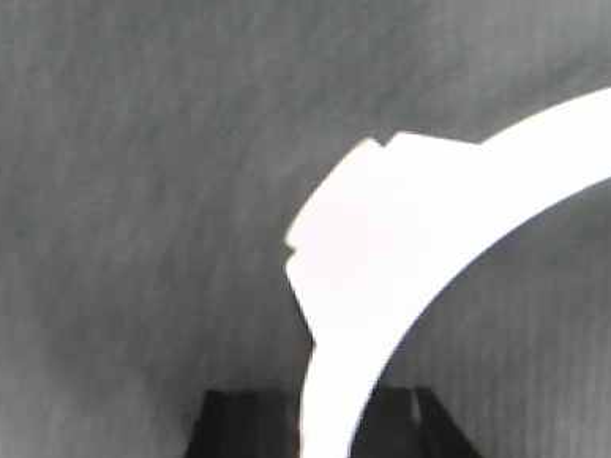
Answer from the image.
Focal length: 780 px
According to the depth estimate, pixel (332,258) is 11 cm from the camera.
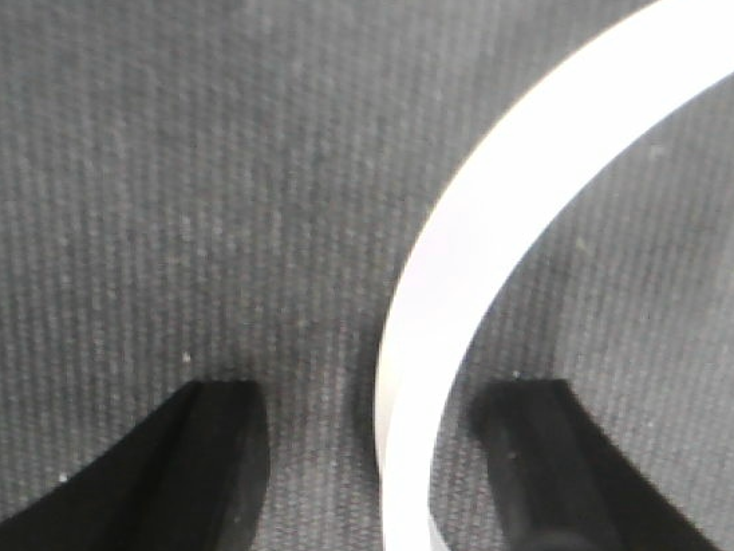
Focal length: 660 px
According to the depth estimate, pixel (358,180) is 10 cm from the camera.
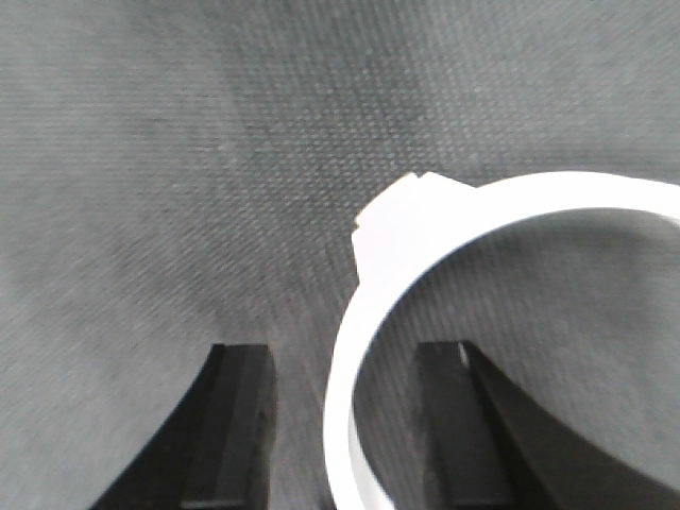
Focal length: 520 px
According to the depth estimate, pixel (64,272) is 14 cm from the camera.
